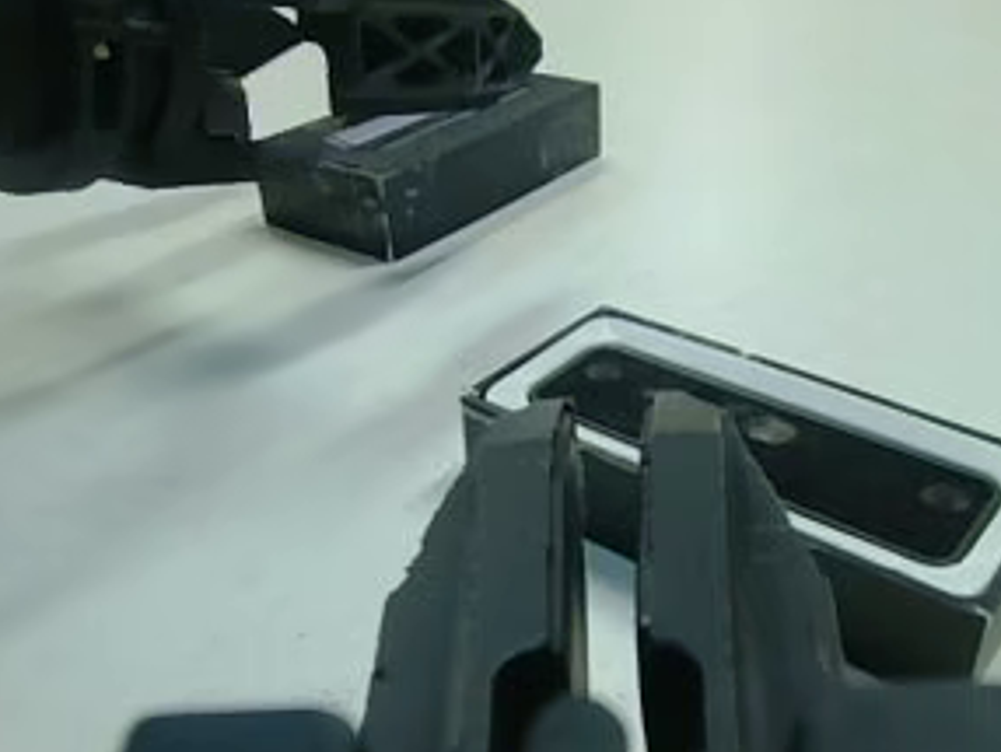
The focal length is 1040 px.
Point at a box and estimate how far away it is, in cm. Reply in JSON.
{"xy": [372, 183], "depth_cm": 28.9}
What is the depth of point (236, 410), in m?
0.235
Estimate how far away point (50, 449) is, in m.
0.222
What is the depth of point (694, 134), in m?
0.395
